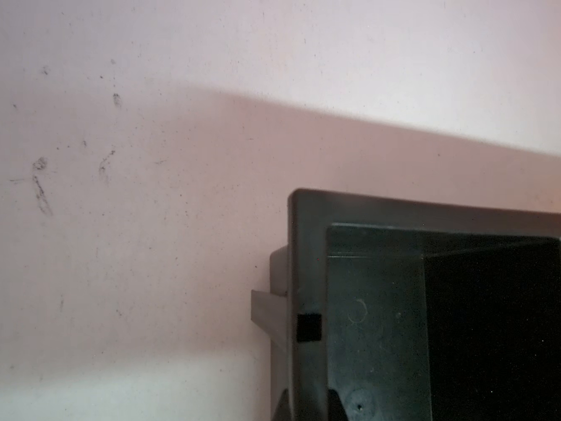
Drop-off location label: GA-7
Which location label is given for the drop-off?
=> The drop-off location label is GA-7.
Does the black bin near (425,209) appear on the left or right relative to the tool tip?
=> Right for the black bin near (425,209).
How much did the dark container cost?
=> Can't tell from the photo.
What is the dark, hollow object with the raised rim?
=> It looks like a black plastic bin.
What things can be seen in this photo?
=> A dark plastic bin on a pale, scuffed surface, with dark gripper tips at the bottom edge.
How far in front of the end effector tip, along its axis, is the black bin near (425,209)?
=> 3.3 cm ahead.
